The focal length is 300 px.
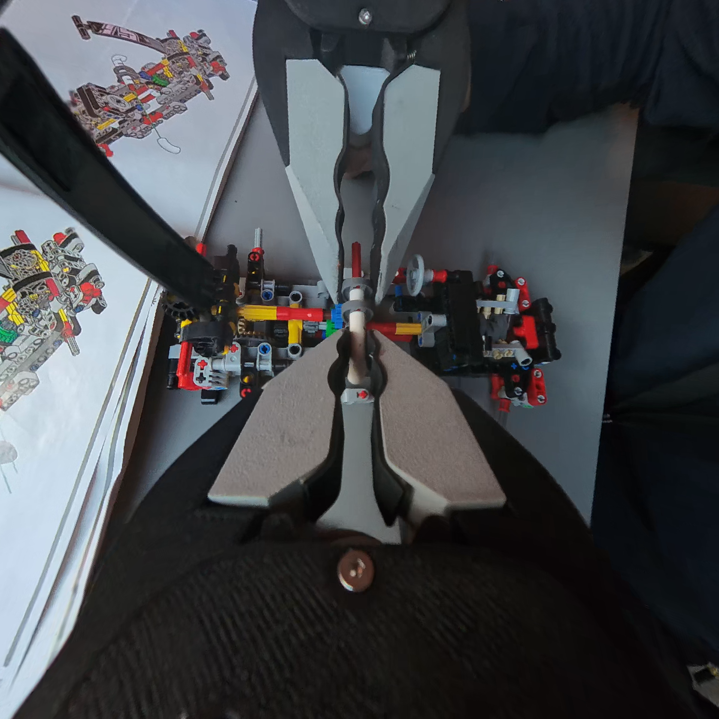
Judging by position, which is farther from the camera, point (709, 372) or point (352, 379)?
point (709, 372)

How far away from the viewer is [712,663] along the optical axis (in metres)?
0.29

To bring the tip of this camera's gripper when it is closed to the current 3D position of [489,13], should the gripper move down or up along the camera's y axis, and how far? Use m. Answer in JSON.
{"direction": "up", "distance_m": 0.225}

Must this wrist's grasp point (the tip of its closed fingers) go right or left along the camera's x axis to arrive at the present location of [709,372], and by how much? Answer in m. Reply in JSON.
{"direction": "right", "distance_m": 0.236}

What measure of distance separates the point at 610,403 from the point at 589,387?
5.7 centimetres

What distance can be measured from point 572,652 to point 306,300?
0.573ft

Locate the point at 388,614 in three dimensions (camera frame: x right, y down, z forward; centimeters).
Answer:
(0.4, 3.8, 4.5)

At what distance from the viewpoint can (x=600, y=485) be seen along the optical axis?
10.87 inches

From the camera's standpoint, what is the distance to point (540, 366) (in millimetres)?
227

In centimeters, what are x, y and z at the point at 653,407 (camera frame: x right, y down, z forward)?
(23.1, 3.8, 23.7)

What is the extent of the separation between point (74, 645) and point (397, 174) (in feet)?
0.55

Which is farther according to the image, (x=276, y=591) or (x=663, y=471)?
(x=663, y=471)

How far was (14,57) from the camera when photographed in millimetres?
64

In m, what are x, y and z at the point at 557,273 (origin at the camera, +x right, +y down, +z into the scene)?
(0.165, -0.072, 0.251)

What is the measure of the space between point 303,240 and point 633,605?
466 millimetres

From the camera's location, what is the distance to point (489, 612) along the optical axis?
4.5 centimetres

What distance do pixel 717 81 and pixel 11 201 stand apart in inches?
19.11

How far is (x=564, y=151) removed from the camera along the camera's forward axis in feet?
0.94

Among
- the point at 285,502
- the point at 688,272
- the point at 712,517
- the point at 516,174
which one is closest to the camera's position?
the point at 285,502

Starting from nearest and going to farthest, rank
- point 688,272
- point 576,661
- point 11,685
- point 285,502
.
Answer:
point 576,661, point 285,502, point 11,685, point 688,272

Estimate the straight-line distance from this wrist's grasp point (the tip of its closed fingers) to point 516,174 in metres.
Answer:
0.24

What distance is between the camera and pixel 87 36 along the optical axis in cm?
22.1

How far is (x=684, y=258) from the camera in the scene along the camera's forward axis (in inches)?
9.18

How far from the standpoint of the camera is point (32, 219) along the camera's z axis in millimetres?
161

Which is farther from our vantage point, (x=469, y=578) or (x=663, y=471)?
(x=663, y=471)

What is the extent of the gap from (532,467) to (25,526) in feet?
0.69

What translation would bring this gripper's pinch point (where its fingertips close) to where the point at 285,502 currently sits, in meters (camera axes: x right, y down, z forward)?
(-0.016, 0.046, -0.087)
